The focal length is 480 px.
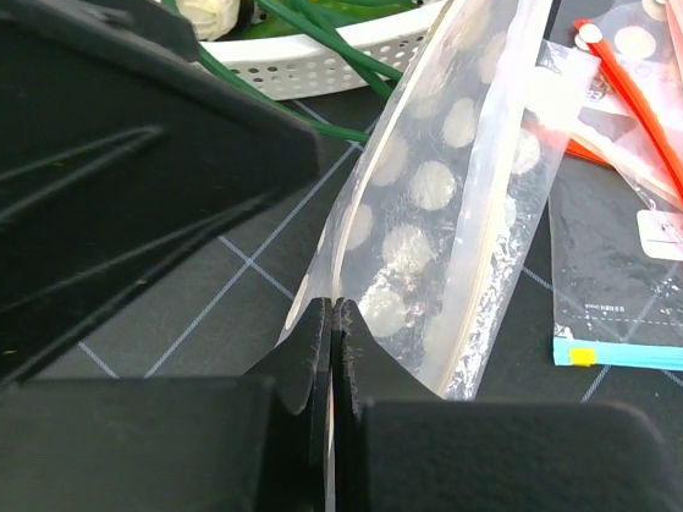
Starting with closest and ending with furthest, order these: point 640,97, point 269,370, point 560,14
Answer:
point 269,370
point 640,97
point 560,14

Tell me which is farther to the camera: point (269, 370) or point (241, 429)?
point (269, 370)

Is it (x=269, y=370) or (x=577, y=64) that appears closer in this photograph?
(x=269, y=370)

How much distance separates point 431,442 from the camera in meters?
0.033

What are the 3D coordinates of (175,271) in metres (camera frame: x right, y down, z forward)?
(-0.107, 0.010, 0.309)

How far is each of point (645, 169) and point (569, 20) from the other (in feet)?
0.414

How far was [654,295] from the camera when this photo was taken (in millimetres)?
293

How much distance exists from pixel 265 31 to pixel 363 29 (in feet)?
0.293

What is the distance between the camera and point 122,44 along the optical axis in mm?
66

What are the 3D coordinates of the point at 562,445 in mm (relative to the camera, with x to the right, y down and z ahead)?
(15, 13, 33)

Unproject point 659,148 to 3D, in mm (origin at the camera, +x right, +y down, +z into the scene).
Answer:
(206, -70, 307)

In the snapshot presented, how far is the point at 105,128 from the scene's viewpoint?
0.072m

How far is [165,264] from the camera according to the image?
0.295 feet

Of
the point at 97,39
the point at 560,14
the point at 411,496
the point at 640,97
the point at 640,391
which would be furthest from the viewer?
the point at 560,14

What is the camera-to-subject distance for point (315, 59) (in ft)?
0.888

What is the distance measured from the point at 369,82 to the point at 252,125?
0.189m

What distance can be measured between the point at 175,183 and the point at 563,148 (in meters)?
0.294

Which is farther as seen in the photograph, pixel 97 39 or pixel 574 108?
pixel 574 108

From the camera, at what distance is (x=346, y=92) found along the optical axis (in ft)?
1.112

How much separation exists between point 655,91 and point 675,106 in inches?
0.66

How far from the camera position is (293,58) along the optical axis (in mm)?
250

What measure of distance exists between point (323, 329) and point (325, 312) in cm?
1.6

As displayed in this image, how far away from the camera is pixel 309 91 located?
12.51 inches
